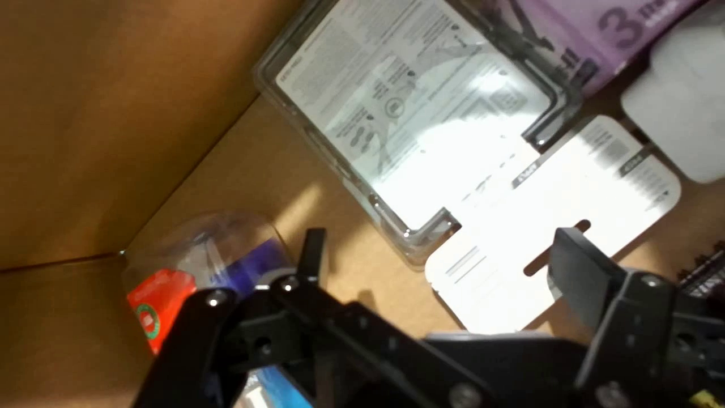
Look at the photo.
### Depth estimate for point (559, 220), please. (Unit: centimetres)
Point (559, 220) sits about 17.3 cm away.

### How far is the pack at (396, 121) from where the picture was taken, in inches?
It's about 7.6 in away.

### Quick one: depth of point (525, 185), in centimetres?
That's 17.7 cm.

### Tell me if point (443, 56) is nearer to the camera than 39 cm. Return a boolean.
True

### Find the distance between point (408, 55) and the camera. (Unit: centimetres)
It's about 19.0 cm away.

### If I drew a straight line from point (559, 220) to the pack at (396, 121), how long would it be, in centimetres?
It's about 8.3 cm.

